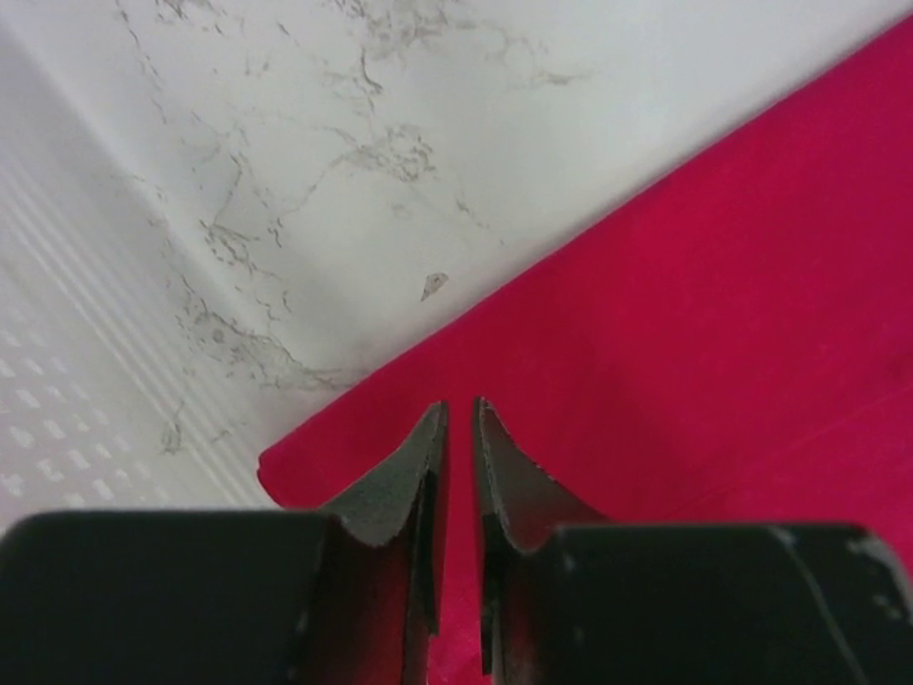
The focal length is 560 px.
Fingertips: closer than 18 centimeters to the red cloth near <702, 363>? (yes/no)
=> yes
